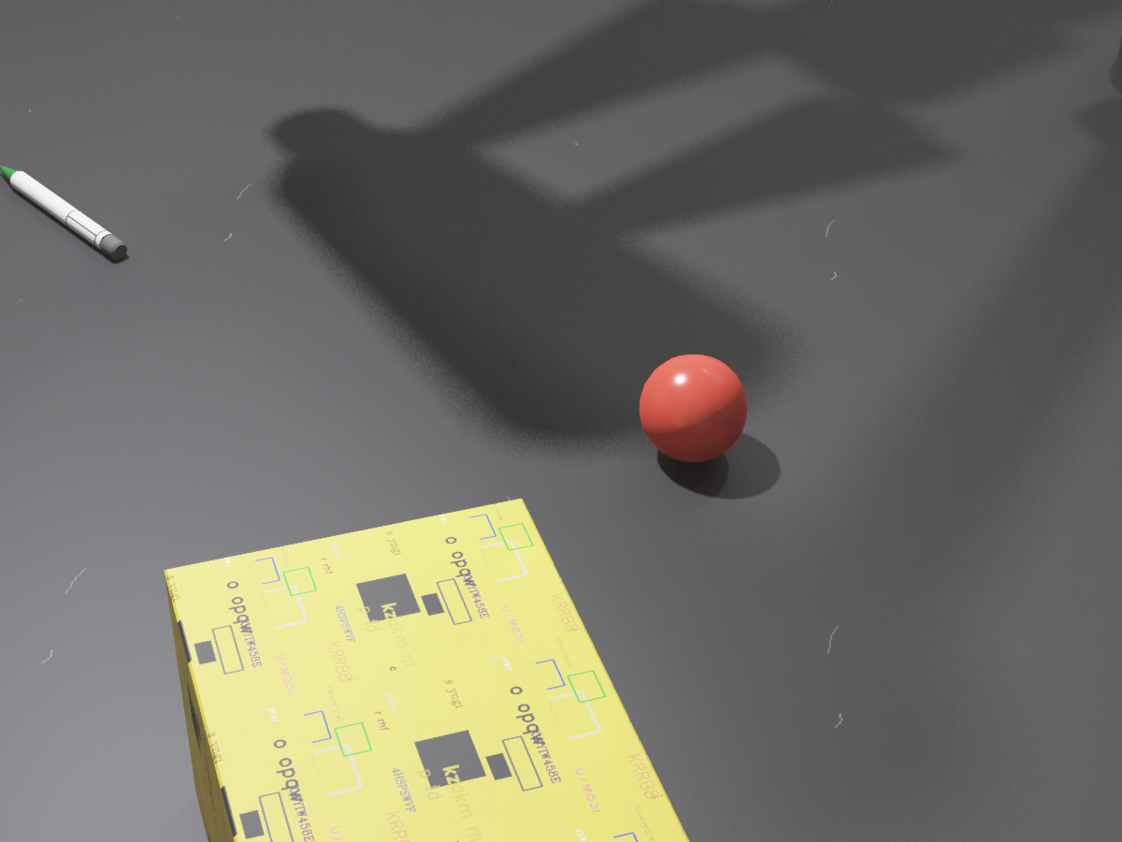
(1) From the camera, how far is the pen @ column 66, row 213 in metres? Return JSON.
Solution: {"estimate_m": 0.940}
(2) I'd like the distance from the camera to the ball @ column 693, row 408. Give it in metres. Return JSON.
Solution: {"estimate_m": 0.784}
(3) Which one is closer to the lens, the spot at pixel column 244, row 26 or the spot at pixel column 505, row 643, in this image? Return JSON.
Solution: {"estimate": "spot at pixel column 505, row 643"}
(4) dist the pen @ column 66, row 213 to the ball @ column 693, row 408 in metres? Return JSON.
Solution: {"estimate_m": 0.333}
(5) Quick one: the spot at pixel column 341, row 674 or the spot at pixel column 1044, row 172, which is farther out from the camera? Return JSON.
Solution: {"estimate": "spot at pixel column 1044, row 172"}
(6) Quick one: depth of the spot at pixel column 941, row 472 in metres? Return JSON.
Solution: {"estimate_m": 0.809}
(7) Can you tell how far the spot at pixel column 393, row 822 is from the camera in metres? Return JSON.
Solution: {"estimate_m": 0.532}
